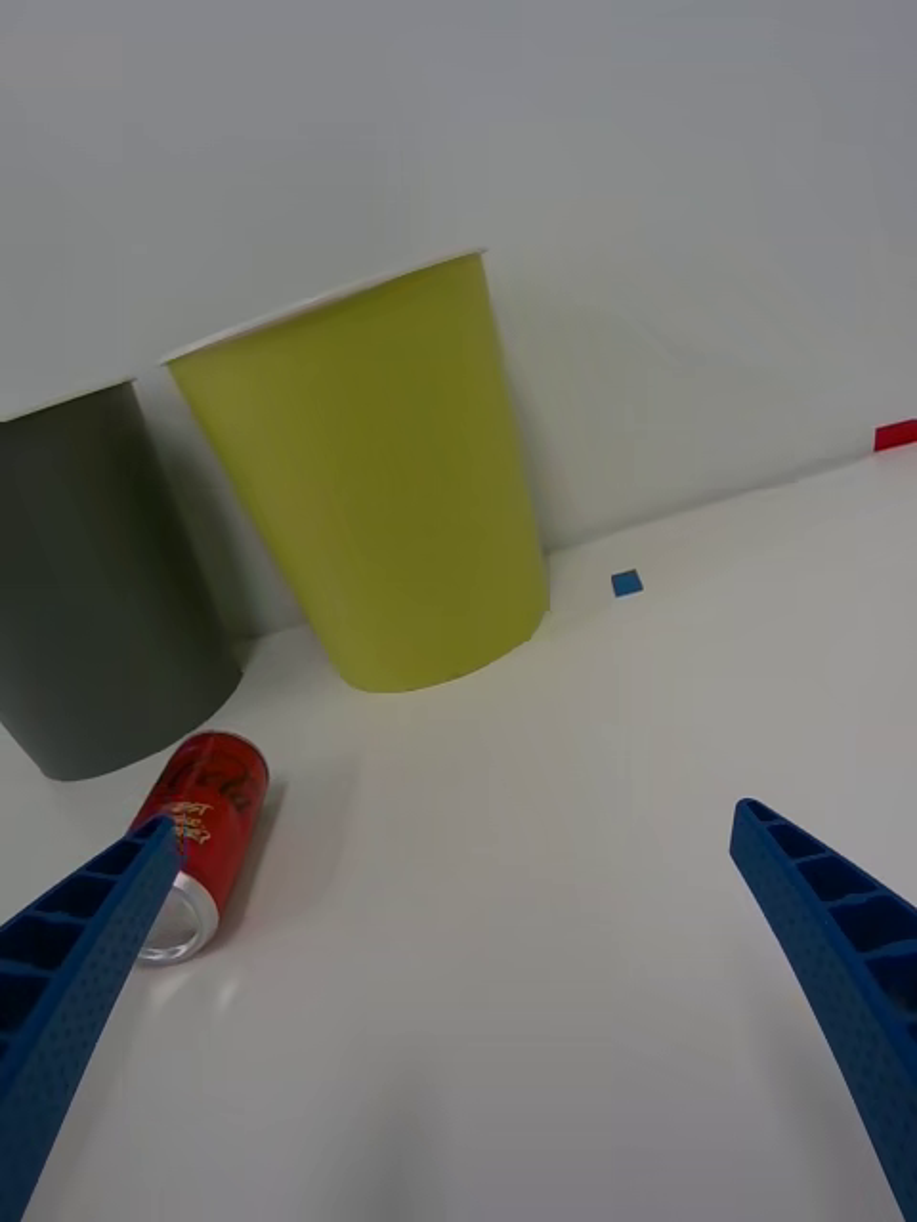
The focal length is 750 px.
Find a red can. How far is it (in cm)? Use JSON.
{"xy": [201, 825], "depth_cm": 32.6}
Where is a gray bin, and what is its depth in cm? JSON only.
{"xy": [98, 575], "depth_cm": 46.9}
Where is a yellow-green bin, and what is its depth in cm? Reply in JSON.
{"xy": [384, 495], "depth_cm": 41.5}
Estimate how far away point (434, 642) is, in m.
0.46
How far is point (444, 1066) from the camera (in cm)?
23.7
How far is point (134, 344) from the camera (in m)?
0.54
